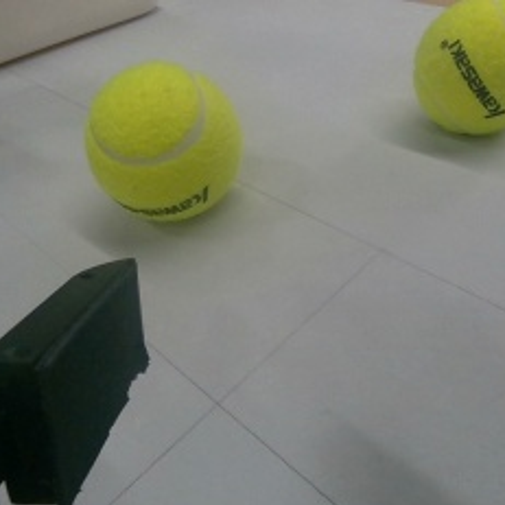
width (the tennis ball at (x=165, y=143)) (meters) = 0.06
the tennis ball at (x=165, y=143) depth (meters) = 0.18
